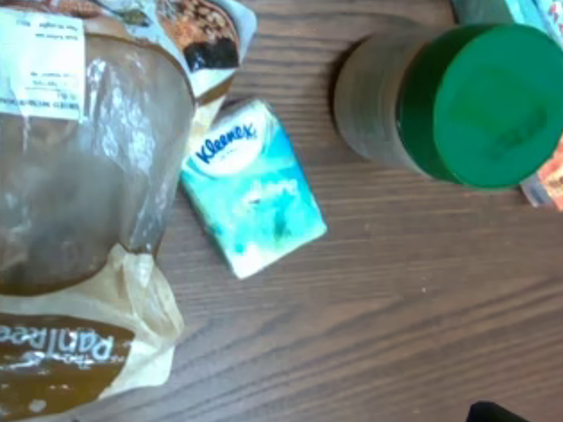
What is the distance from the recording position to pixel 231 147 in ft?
0.885

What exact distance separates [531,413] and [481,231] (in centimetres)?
15.0

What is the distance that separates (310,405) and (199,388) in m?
0.073

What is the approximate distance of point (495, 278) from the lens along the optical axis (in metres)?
0.387

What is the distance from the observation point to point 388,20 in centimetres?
31.4

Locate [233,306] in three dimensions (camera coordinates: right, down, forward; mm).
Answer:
(-27, 53, 321)

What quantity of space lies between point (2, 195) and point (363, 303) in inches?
8.40

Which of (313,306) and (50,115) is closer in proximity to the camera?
(50,115)

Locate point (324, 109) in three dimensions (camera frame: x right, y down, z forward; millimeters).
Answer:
(21, -53, 313)

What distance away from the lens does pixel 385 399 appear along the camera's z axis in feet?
1.244

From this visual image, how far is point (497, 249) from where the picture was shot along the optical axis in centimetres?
38.1

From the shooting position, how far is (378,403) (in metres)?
0.377

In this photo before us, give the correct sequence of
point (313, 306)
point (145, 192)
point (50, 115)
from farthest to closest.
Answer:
1. point (313, 306)
2. point (145, 192)
3. point (50, 115)

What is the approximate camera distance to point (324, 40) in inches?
11.93

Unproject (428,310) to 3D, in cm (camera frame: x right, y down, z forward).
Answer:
(8.7, 6.1, 37.3)

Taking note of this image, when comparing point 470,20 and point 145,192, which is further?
point 470,20

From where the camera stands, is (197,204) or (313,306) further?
(313,306)

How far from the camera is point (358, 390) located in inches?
14.51

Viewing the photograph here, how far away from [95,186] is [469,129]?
153 millimetres

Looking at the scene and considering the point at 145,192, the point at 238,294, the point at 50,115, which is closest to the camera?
the point at 50,115

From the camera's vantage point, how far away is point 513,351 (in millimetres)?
409

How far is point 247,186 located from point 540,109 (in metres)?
0.125

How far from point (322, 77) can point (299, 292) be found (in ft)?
0.387
